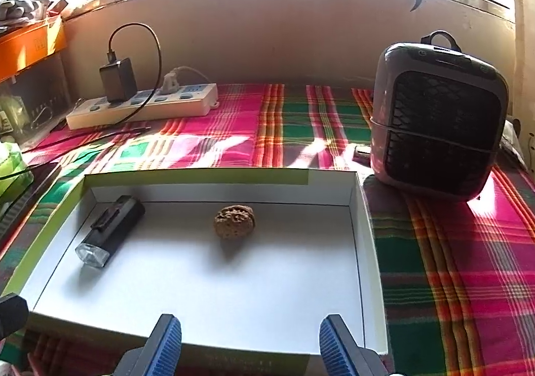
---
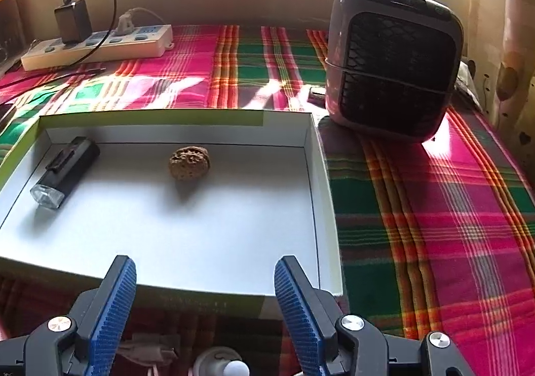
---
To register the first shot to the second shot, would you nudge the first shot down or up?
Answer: up
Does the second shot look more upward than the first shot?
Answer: no
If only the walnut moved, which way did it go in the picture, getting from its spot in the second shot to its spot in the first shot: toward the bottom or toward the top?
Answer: toward the bottom
